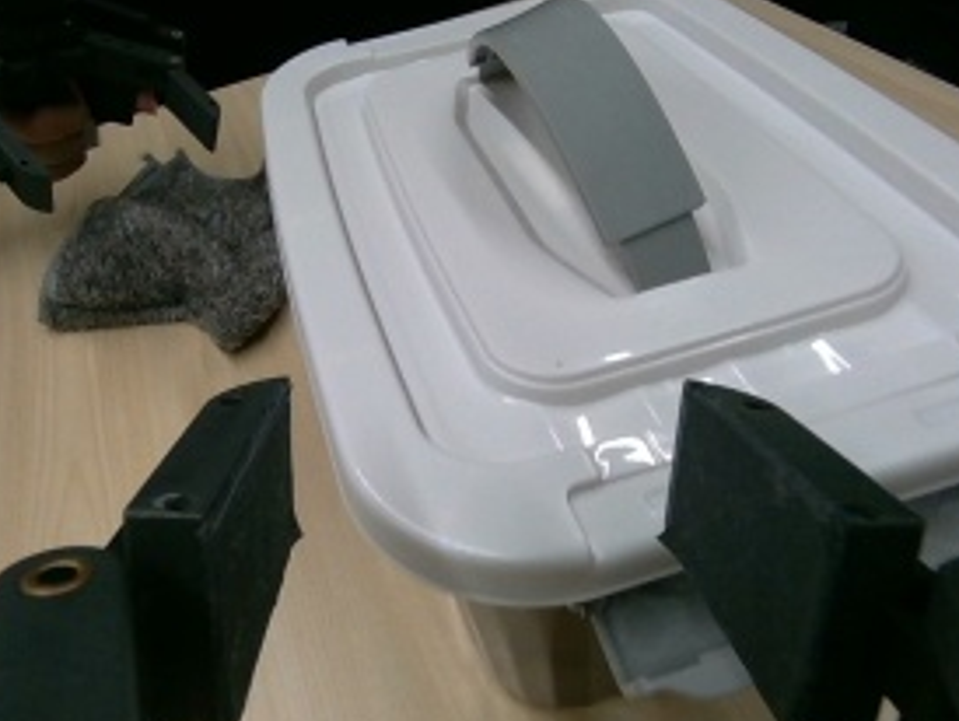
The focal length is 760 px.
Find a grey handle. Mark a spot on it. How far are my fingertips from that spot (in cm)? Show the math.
Where the fingertips would meet: pixel (469, 422), depth ≈ 11.2 cm
Grey handle: pixel (554, 50), depth ≈ 17.7 cm
Forward = object depth − fingertip depth = 17.7 − 11.2 = 6.5 cm
Right of the fingertips ≈ 2.5 cm
Down from the fingertips ≈ -8.3 cm
Distance = √(forward² + right² + down²) = √(6.5² + 2.5² + (-8.3)²) = 10.8 cm
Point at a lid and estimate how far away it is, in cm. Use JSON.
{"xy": [887, 295], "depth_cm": 16.0}
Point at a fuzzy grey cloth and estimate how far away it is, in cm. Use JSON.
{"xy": [169, 257], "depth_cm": 38.9}
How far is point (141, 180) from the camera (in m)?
0.468
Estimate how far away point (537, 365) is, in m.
0.159
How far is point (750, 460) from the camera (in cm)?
8.2
